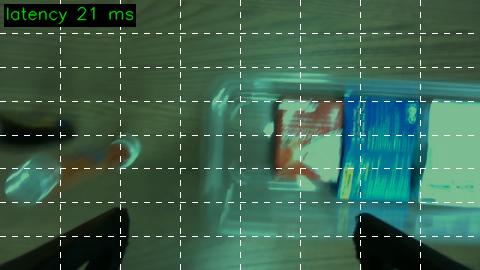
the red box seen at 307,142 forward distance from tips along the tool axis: 6 in
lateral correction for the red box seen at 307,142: right 3 in
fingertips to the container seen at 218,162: 8 in
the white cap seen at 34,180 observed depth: 6 in
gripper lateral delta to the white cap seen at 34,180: left 5 in
